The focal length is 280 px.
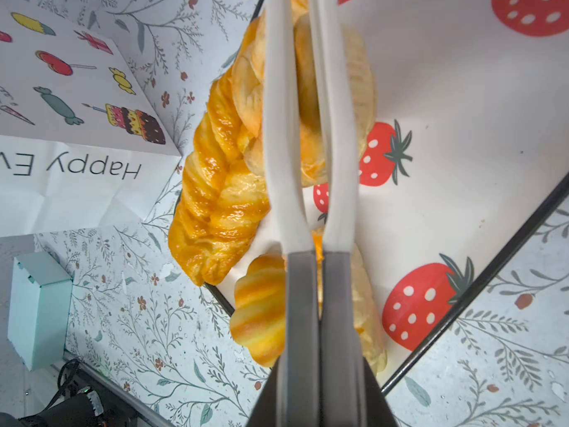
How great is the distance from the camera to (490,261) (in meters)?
0.16

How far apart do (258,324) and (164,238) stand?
0.21 metres

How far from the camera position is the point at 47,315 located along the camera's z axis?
510mm

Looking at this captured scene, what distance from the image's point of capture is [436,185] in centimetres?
18.3

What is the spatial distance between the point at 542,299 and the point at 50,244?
706 millimetres

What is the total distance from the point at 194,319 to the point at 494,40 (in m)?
0.37

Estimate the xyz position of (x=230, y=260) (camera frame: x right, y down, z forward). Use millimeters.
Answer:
(-48, 42, 273)

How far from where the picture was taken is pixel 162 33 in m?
0.35

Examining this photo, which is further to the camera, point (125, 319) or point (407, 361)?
point (125, 319)

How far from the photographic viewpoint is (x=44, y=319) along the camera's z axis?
50.8 centimetres

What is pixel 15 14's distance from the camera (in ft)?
1.03

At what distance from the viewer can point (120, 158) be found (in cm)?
29.8

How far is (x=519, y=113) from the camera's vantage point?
153 millimetres

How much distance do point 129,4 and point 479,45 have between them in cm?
42.1

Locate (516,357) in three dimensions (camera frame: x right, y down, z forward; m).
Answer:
(0.151, 0.088, 0.161)

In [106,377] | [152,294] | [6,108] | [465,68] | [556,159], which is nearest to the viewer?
[556,159]

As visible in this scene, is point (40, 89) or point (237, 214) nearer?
point (237, 214)

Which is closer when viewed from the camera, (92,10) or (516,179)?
(516,179)

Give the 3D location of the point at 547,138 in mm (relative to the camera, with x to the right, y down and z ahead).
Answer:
(156, -42, 145)

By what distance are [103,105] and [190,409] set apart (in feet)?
1.10

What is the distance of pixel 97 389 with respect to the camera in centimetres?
46.5

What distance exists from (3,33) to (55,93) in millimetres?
67

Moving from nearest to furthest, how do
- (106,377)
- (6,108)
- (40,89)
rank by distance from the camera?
(6,108) → (40,89) → (106,377)
